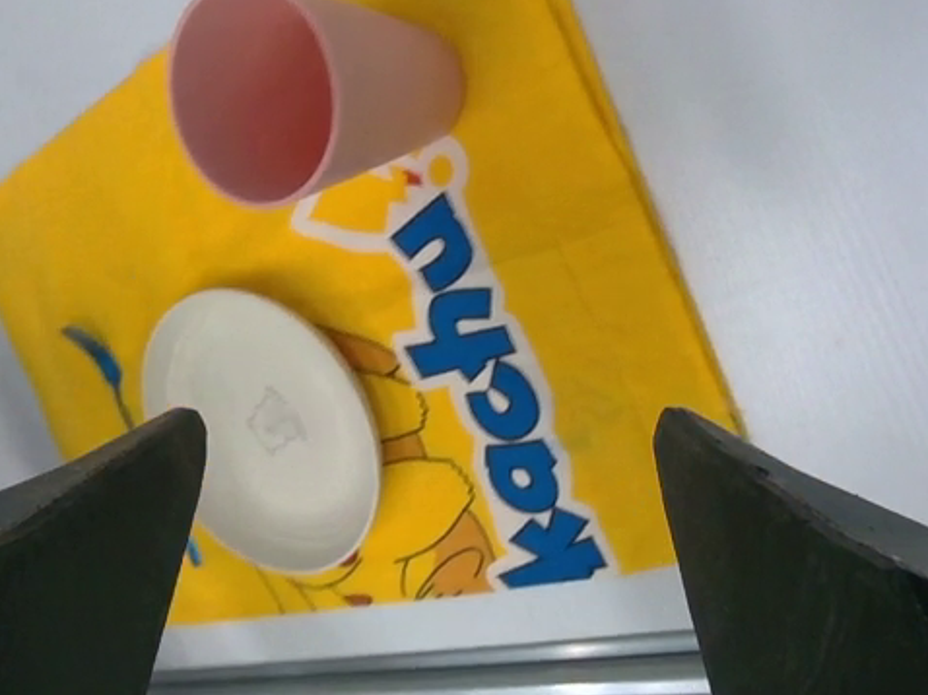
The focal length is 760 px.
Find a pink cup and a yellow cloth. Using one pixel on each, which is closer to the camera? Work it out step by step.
Pink cup: at (301, 88), depth ≈ 36.6 cm
Yellow cloth: at (103, 231), depth ≈ 54.7 cm
Depths: 36.6 < 54.7
Closer: pink cup
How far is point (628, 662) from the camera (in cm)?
44.0
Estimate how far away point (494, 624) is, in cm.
47.8
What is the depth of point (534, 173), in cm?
37.9
